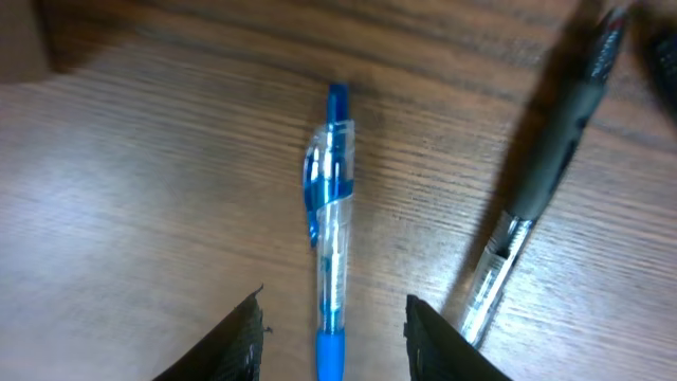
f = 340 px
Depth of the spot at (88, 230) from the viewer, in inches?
5.3 inches
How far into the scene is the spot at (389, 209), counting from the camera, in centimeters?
11.9 centimeters
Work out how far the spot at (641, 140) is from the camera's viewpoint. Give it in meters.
0.102 meters
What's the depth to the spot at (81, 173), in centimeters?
12.6 centimeters
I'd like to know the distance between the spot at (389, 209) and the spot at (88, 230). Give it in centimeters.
11.9 centimeters
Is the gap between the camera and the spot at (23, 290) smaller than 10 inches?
Yes
